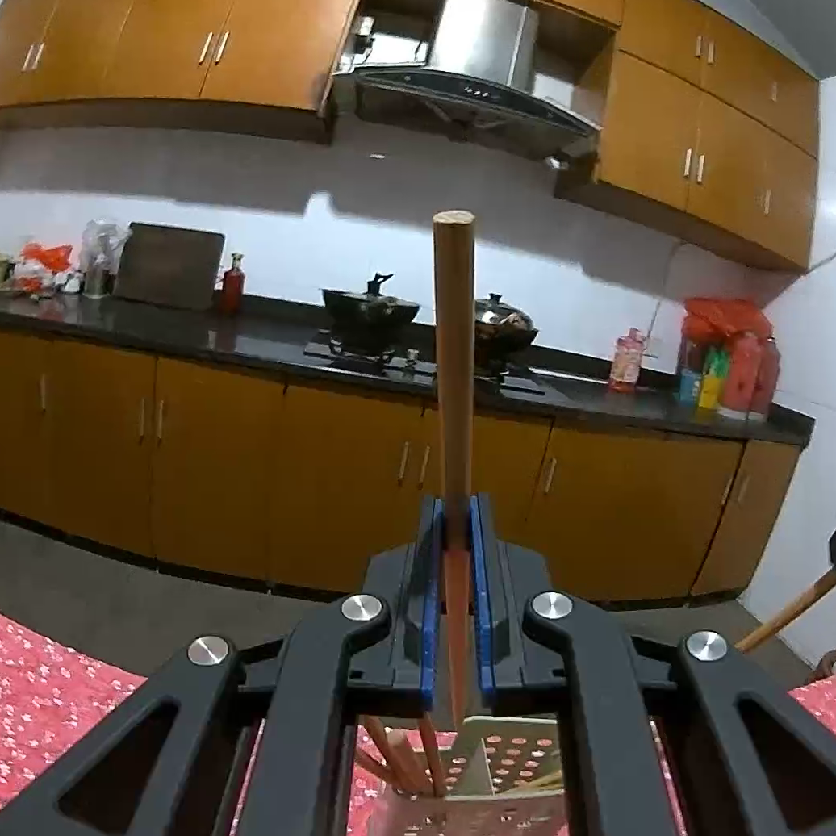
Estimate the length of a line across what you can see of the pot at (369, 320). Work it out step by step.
Real size: about 26.7 cm
Opposite edges: (332, 326), (413, 302)
Apparent size = sqrt((413 - 332)^2 + (326 - 302)^2) = 84 px
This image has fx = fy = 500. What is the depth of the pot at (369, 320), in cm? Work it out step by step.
Distance from the camera = focal length * real size / apparent size = 500 * 26.7 / 84 = 158.9 cm
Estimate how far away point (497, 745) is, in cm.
27.2
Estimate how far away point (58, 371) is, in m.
1.129
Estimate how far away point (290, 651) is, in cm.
6.5
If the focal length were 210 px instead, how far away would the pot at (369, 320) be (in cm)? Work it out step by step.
Distance from the camera = focal length * real size / apparent size = 210 * 26.7 / 84 = 66.8 cm
